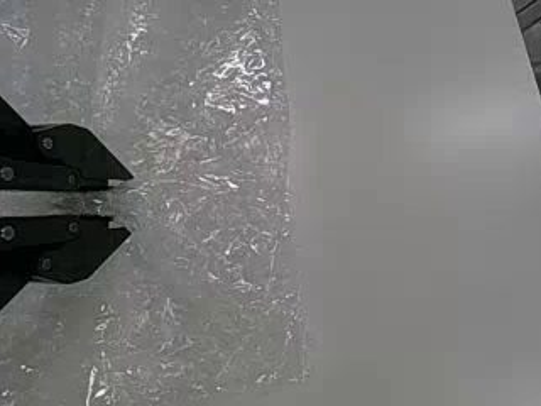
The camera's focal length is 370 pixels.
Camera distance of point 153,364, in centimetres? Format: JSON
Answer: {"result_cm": 19.2}
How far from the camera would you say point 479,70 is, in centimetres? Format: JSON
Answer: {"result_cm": 30.7}
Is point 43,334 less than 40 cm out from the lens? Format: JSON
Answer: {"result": true}
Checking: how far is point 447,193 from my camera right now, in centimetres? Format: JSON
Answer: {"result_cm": 27.2}
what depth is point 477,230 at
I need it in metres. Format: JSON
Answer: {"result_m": 0.273}
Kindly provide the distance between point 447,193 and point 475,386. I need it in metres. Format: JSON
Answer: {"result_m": 0.135}
